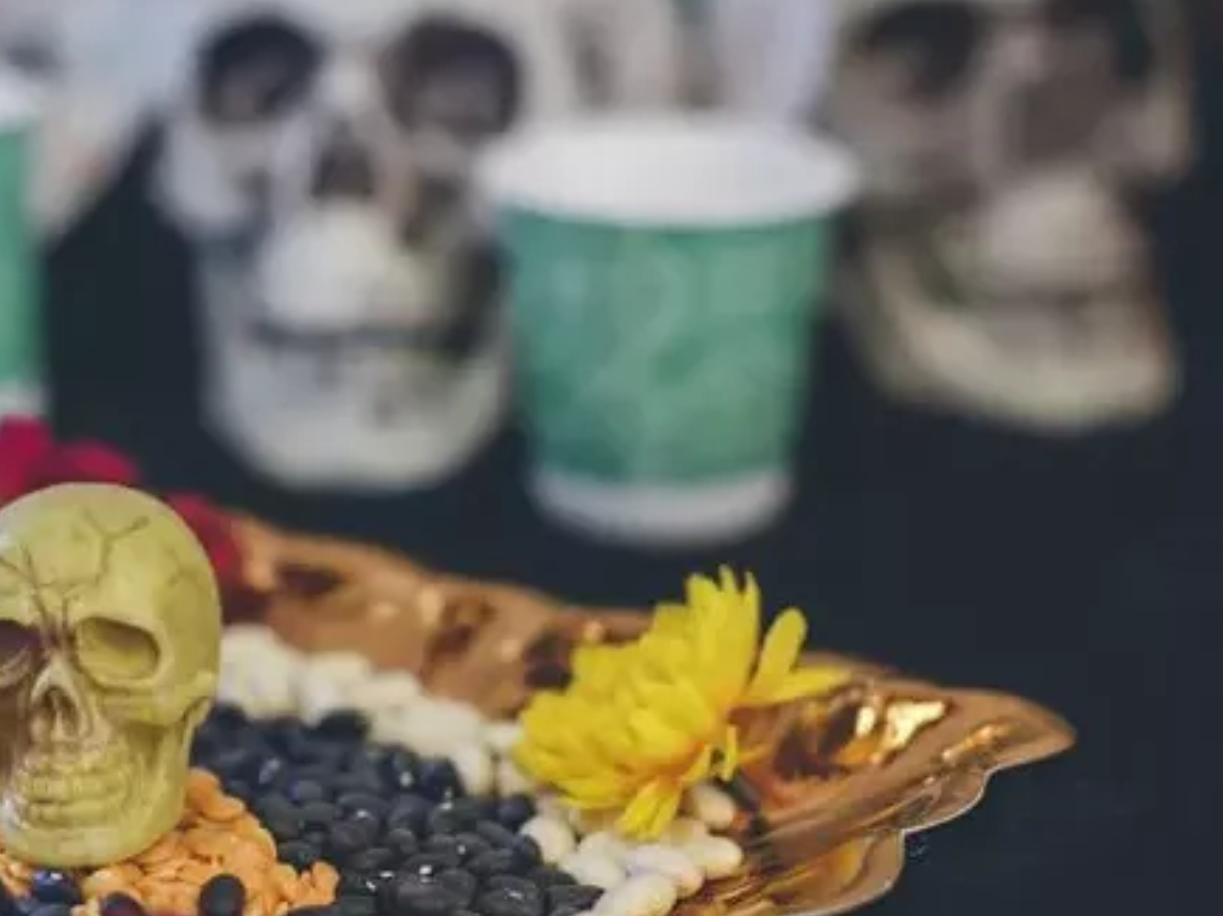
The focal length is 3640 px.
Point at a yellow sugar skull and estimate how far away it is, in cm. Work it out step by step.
Pixel: (85, 669)
Edges: (77, 866), (94, 486)
Apparent span = √((94 − 77)² + (866 − 486)²) = 380 px
True span ≈ 6.4 cm
Distance from the camera = focal length × true span ÷ apparent span = 3640 × 6.4 ÷ 380 = 61.3 cm
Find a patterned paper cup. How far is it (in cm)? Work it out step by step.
Pixel: (663, 314)
Edges: (657, 539), (674, 116)
Apparent span = √((674 − 657)² + (539 − 116)²) = 423 px
True span ≈ 9.0 cm
Distance from the camera = focal length × true span ÷ apparent span = 3640 × 9.0 ÷ 423 = 77.4 cm
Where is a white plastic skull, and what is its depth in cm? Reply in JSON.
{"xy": [384, 139], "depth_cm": 81.1}
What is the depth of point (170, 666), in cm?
61.3
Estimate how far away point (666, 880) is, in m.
0.618
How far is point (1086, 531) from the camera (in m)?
0.782
